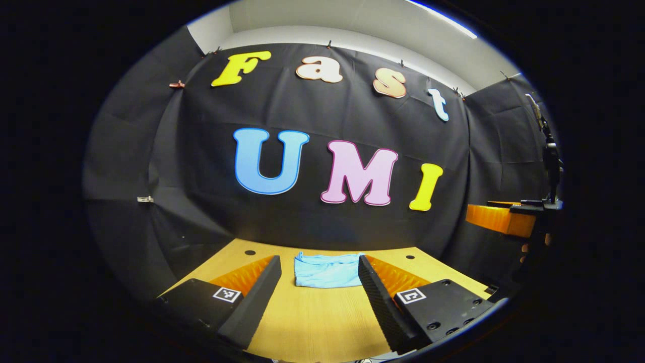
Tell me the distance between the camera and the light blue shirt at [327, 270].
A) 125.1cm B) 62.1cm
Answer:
B
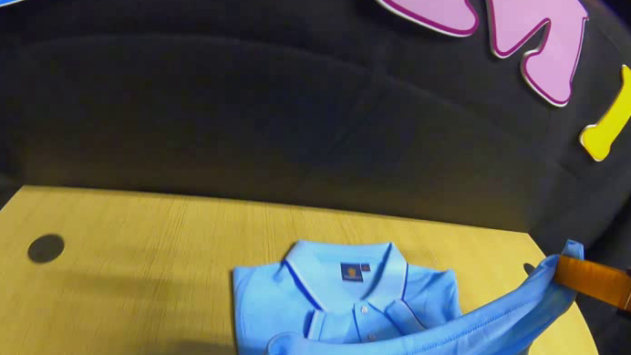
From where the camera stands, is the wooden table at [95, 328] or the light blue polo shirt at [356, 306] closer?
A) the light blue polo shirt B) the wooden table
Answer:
B
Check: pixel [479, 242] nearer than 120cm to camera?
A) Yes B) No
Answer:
A
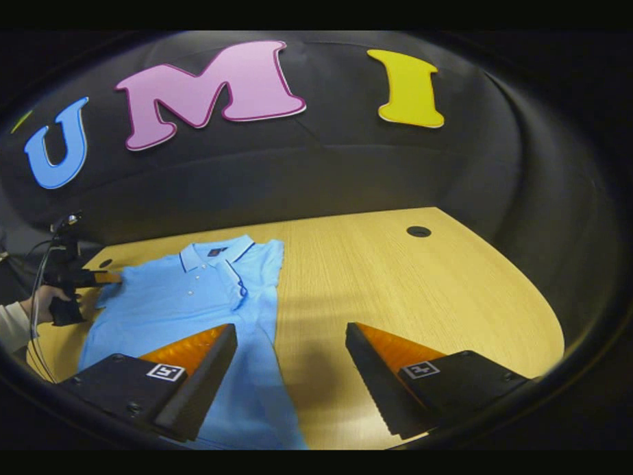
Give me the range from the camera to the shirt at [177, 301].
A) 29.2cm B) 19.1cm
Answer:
A
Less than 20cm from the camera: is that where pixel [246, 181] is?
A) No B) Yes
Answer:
A
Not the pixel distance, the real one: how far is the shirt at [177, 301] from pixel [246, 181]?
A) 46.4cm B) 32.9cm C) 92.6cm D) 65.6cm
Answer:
B
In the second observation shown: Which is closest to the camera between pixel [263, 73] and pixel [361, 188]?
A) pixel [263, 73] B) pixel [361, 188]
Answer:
A
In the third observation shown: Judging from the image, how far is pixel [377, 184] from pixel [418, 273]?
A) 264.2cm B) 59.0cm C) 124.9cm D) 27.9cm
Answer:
D
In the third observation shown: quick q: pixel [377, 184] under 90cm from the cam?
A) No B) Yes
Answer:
B
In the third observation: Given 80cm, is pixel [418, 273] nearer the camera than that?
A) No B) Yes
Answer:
B
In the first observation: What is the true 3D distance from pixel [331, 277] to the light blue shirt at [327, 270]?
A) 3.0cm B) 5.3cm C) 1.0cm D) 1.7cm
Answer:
B
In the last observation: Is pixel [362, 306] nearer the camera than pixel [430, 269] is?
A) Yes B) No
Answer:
A
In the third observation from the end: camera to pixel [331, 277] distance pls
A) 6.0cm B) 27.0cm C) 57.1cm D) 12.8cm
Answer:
C
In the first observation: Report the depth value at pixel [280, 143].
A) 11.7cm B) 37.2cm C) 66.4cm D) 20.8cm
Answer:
C
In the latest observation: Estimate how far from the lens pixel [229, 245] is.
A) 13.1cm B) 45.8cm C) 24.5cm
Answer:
B
